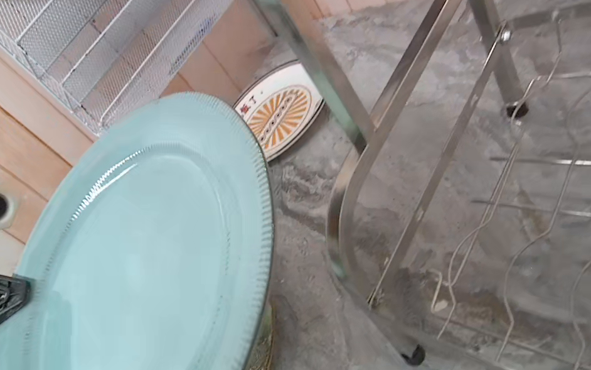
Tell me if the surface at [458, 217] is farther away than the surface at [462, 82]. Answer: no
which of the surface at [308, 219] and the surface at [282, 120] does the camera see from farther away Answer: the surface at [282, 120]
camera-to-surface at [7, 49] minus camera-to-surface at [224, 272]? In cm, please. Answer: 34.0 cm
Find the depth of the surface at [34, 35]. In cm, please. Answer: 47.9 cm
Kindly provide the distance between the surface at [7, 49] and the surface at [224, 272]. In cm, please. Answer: 53.1 cm
